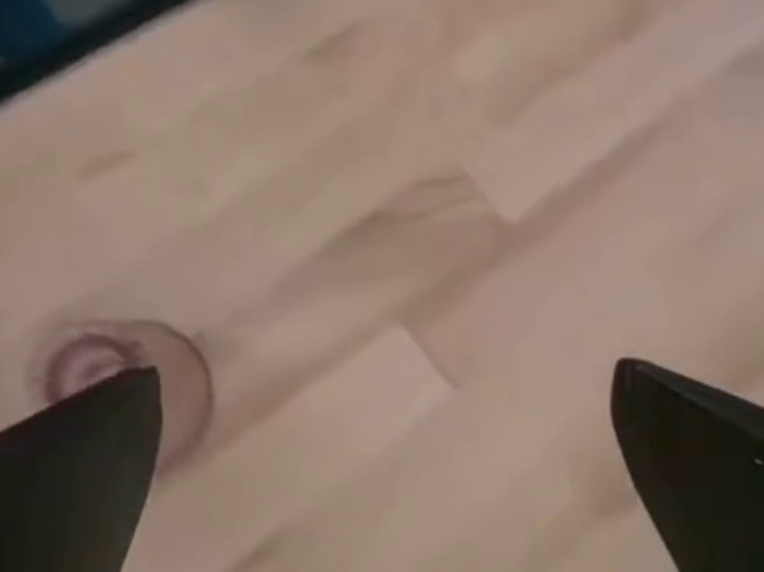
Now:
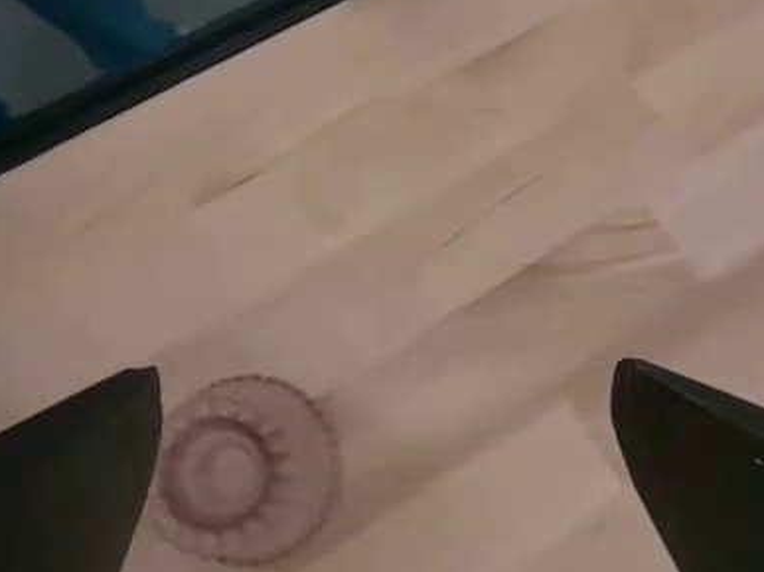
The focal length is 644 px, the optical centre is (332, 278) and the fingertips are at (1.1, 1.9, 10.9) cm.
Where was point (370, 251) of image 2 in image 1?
[234, 213]
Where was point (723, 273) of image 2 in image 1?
[524, 214]
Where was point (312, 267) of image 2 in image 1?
[186, 229]
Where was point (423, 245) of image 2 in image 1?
[279, 205]
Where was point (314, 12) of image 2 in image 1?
[170, 6]
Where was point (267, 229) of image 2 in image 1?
[146, 200]
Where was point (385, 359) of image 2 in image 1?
[250, 300]
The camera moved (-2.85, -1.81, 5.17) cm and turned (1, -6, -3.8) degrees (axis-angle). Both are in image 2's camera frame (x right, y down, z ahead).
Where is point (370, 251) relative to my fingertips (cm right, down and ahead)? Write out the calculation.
Same point in image 1: (234, 213)
Lens distortion: small
Corrected for the turn = (234, 213) rotated by (-1, 6, 3.8) degrees = (306, 221)
Parallax in x = 306 - 370 = -64 px
Pixels from centre = 306 - 332 = -26 px
Depth = (focal length · move right - pixels from centre · move ahead) / parallax = (644 · (-2.85) - (-26) · 5.17) / (-64) = (-1835.4 - (-134.42)) / (-64) = -1700.98 / (-64) = 26.6 cm
Right of the camera = (x - centre x) · depth / focal length = (370 - 332) · 26.6 / 644 = 1.6 cm
Down from the camera = (y - centre y) · depth / focal length = (251 - 278) · 26.6 / 644 = -1.1 cm
Offset = (right, down, depth) - fingertips = (1.6, -1.1, 26.6) - (1.1, 1.9, 10.9) = (0.5, -3.0, 15.7) cm
Is that point where the fingertips would close? no
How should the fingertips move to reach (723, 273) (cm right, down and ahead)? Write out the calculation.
Same point in image 1: (524, 214)
Lens distortion: small
Corrected for the turn = (524, 214) rotated by (-1, 6, 3.8) degrees = (603, 239)
Parallax in x = 603 - 723 = -120 px
Pixels from centre = 603 - 332 = 271 px
Depth = (focal length · move right - pixels from centre · move ahead) / parallax = (644 · (-2.85) - 271 · 5.17) / (-120) = (-1835.4 - 1401.07) / (-120) = -3236.47 / (-120) = 27.0 cm
Right of the camera ≈ 16.6 cm
Down from the camera ≈ -0.2 cm
Offset = (right, down, depth) - fingertips = (16.6, -0.2, 27.0) - (1.1, 1.9, 10.9) = (15.5, -2.1, 16.1) cm
Is that point where the fingertips would close? no
